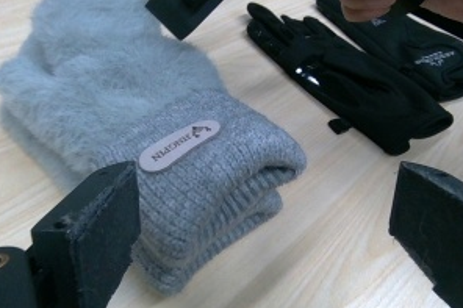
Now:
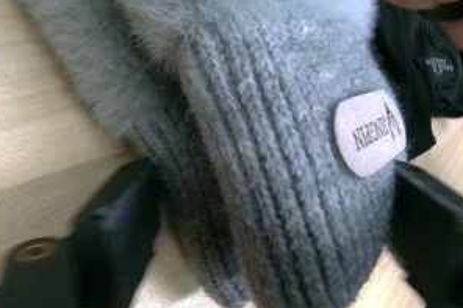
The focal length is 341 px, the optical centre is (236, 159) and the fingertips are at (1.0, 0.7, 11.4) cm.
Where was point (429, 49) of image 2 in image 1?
[416, 53]
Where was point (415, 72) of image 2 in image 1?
[404, 78]
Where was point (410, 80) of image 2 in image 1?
[397, 86]
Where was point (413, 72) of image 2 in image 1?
[401, 79]
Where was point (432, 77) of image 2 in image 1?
[432, 70]
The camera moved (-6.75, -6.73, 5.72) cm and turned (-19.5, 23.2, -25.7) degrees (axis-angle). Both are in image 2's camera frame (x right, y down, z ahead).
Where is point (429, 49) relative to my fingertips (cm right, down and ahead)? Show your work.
Match in image 1: (416, 53)
Lens distortion: small
Corrected for the turn = (416, 53) rotated by (19.5, -23.2, 25.7) degrees = (330, 0)
Parallax in x = 330 - 429 = -99 px
Pixels from centre = 330 - 236 = 94 px
Depth = (focal length × move right - pixels from centre × move ahead) / parallax = (341 × (-6.75) - 94 × 5.72) / (-99) = (-2301.75 - 537.68) / (-99) = -2839.43 / (-99) = 28.7 cm
Right of the camera ≈ 16.4 cm
Down from the camera ≈ -9.4 cm
Offset = (right, down, depth) - fingertips = (16.4, -9.4, 28.7) - (1.0, 0.7, 11.4) = (15.4, -10.1, 17.3) cm
Between the fingers? no
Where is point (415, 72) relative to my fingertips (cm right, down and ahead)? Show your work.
Match in image 1: (404, 78)
Lens distortion: small
Corrected for the turn = (404, 78) rotated by (19.5, -23.2, 25.7) degrees = (309, 16)
Parallax in x = 309 - 415 = -106 px
Pixels from centre = 309 - 236 = 73 px
Depth = (focal length × move right - pixels from centre × move ahead) / parallax = (341 × (-6.75) - 73 × 5.72) / (-106) = (-2301.75 - 417.56) / (-106) = -2719.31 / (-106) = 25.7 cm
Right of the camera = (x - centre x) × depth / focal length = (415 - 236) × 25.7 / 341 = 13.5 cm
Down from the camera = (y - centre y) × depth / focal length = (72 - 159) × 25.7 / 341 = -6.6 cm
Offset = (right, down, depth) - fingertips = (13.5, -6.6, 25.7) - (1.0, 0.7, 11.4) = (12.5, -7.3, 14.3) cm
Between the fingers? no
